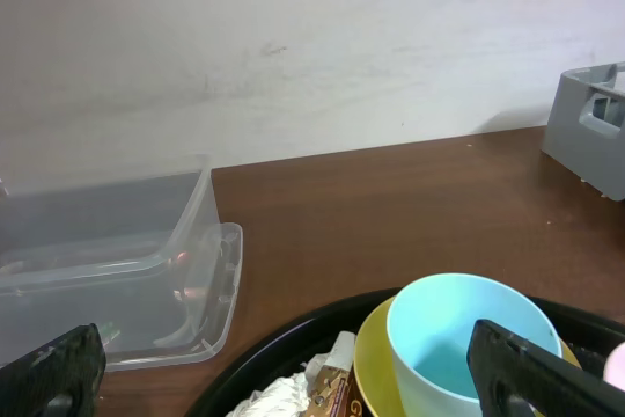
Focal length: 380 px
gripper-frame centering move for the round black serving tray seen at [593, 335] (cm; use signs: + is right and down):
21, 12
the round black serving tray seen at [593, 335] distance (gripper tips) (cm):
27
